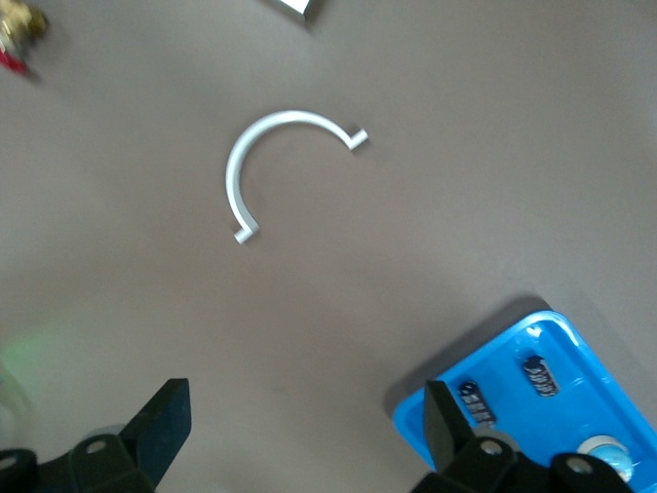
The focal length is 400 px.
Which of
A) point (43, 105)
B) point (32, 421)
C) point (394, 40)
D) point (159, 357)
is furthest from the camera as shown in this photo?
point (32, 421)

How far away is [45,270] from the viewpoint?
21.06 inches

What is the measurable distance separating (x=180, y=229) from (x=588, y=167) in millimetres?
509

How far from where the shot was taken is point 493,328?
0.528 metres

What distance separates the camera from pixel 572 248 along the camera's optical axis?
0.497 meters

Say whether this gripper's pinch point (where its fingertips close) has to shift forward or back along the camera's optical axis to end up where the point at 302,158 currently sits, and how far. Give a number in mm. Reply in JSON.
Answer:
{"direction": "forward", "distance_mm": 318}

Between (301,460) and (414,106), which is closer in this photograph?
(414,106)

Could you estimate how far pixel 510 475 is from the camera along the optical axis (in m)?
0.096

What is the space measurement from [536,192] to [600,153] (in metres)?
0.083

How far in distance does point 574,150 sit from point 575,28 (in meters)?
0.132

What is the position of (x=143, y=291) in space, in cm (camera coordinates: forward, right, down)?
(53.6, -25.5, 5.4)

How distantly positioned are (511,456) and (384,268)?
1.358 feet

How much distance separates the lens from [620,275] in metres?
0.503

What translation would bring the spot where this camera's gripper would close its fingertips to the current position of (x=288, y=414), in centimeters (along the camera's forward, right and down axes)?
(41.1, -5.2, 17.5)

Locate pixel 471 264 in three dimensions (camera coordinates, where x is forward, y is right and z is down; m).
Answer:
(0.507, 0.179, 0.017)

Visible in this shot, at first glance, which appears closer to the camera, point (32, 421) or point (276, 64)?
point (276, 64)

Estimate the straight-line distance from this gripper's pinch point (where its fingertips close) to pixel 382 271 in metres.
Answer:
0.360

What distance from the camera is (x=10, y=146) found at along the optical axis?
1.623 ft

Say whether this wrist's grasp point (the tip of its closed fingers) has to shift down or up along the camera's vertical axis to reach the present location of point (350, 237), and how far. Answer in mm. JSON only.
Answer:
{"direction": "up", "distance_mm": 79}

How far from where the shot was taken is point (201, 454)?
600mm

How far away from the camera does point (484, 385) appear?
54.8cm

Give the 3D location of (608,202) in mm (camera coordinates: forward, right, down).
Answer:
(481, 337, -59)

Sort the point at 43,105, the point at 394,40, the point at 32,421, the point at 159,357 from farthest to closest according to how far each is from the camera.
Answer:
the point at 32,421
the point at 159,357
the point at 43,105
the point at 394,40

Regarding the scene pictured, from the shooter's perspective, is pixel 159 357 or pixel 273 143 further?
pixel 159 357

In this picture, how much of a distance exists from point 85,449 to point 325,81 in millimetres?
437

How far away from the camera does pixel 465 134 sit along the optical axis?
0.467 m

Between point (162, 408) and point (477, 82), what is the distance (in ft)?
1.519
